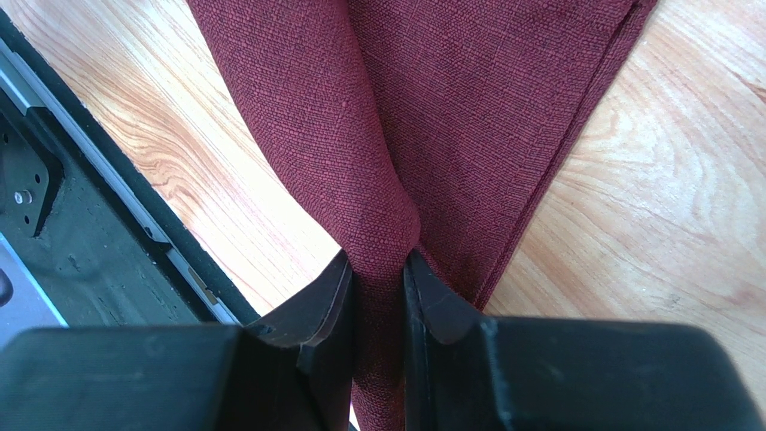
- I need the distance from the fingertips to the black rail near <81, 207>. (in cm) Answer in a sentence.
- Measured from the fingertips, the black rail near <81, 207> is 22.6 cm away.
